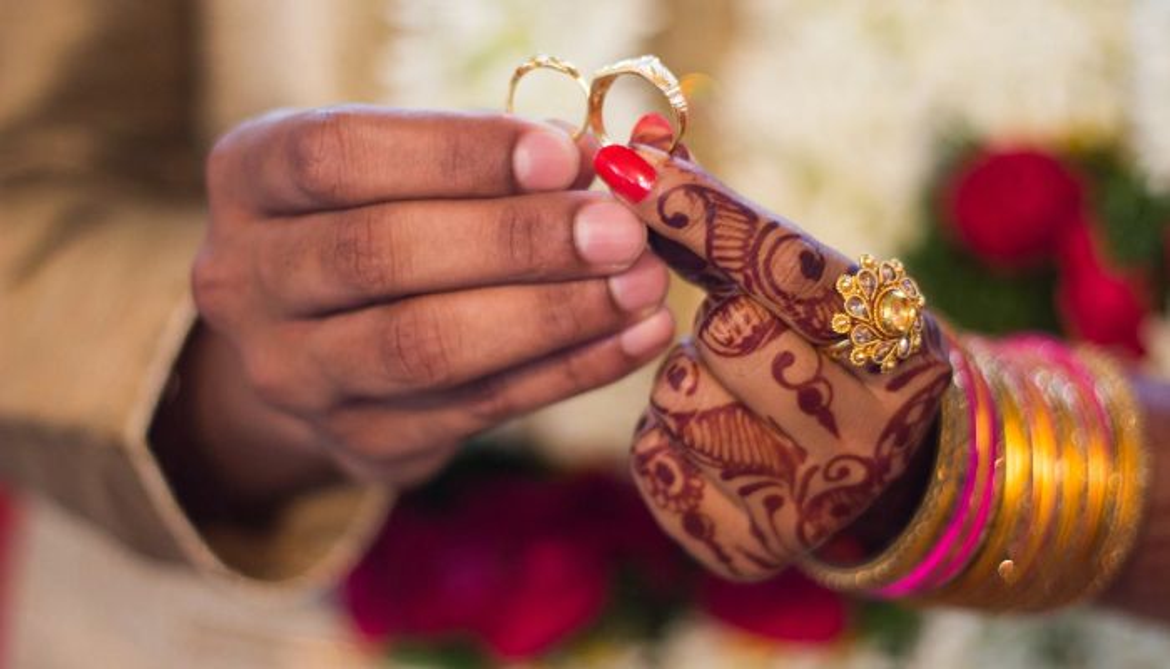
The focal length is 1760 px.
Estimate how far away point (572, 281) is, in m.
0.402
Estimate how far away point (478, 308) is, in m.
0.404
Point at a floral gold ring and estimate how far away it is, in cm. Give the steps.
Location: (878, 315)
Edges: (874, 367), (883, 261)
Size in the image = √((883 − 874)² + (367 − 261)²) = 106 px
Actual size ≈ 2.3 cm
Distance from the camera = focal length × actual size ÷ size in the image = 1760 × 2.3 ÷ 106 = 38.2 cm
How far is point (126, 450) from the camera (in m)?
0.533
